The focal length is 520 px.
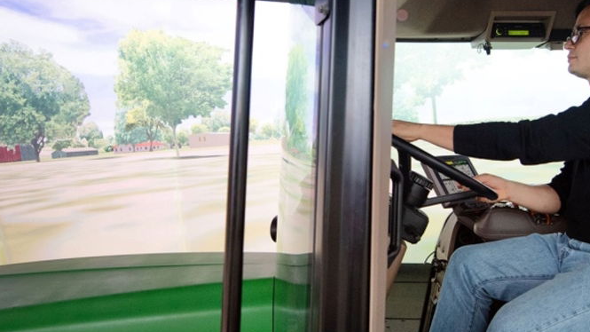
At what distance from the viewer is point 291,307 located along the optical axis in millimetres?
1179

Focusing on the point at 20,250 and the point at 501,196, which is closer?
the point at 501,196

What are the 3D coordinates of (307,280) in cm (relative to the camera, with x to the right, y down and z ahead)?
(3, 21, 104)

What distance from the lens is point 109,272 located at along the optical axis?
6.03 ft

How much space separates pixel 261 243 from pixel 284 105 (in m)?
1.38

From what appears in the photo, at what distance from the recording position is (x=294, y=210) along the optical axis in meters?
1.20

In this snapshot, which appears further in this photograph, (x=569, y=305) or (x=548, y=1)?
(x=548, y=1)

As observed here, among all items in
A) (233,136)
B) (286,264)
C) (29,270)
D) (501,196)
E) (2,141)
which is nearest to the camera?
(233,136)

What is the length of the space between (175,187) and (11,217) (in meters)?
1.42

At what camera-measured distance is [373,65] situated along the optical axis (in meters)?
0.85

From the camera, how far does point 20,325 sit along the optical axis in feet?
4.80

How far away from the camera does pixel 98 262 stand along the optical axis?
2046mm

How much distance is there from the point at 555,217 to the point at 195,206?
3669mm

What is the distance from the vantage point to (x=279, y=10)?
4.78 ft

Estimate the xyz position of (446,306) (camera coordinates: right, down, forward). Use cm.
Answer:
(51, 46, 177)

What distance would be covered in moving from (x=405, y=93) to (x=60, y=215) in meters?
3.86

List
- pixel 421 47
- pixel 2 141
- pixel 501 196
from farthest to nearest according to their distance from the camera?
pixel 2 141
pixel 421 47
pixel 501 196

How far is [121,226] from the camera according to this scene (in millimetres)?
5414

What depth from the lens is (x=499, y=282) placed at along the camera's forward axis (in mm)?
1684

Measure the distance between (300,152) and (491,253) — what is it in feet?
3.10

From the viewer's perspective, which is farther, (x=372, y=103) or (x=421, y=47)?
(x=421, y=47)

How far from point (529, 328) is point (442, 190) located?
540 millimetres

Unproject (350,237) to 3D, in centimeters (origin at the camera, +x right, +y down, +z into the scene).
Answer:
(10, 11, 88)
